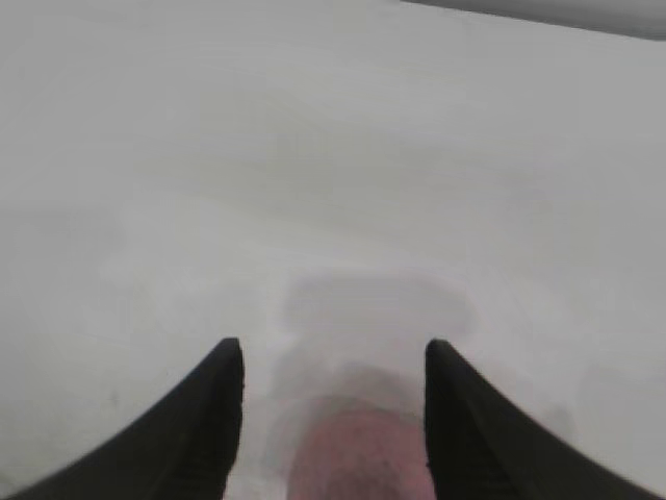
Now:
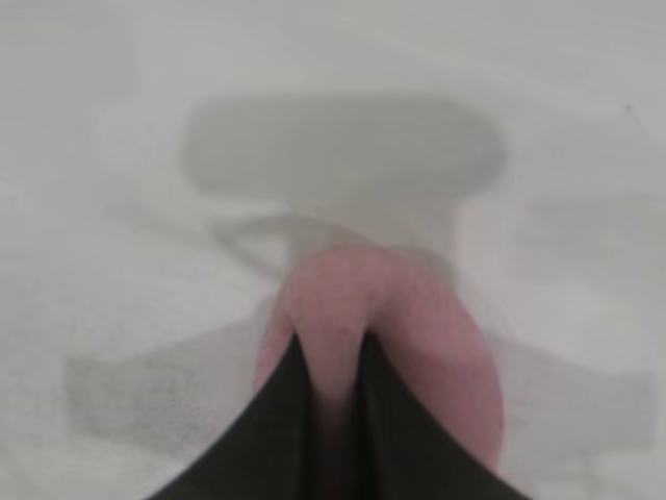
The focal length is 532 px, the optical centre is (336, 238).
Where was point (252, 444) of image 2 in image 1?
on the gripper
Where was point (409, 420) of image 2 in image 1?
on the gripper
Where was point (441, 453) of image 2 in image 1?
on the gripper
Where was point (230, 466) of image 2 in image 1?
on the gripper
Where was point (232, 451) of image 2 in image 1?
on the gripper
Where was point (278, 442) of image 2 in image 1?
on the gripper
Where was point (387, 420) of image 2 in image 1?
on the gripper
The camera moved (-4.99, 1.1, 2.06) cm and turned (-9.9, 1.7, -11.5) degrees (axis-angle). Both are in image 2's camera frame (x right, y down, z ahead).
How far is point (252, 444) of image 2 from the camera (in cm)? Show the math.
In image 1: it moves with the camera, so can't triangulate
Depth ≈ 7.8 cm
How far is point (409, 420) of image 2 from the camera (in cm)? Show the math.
In image 1: it moves with the camera, so can't triangulate
Depth ≈ 8.7 cm
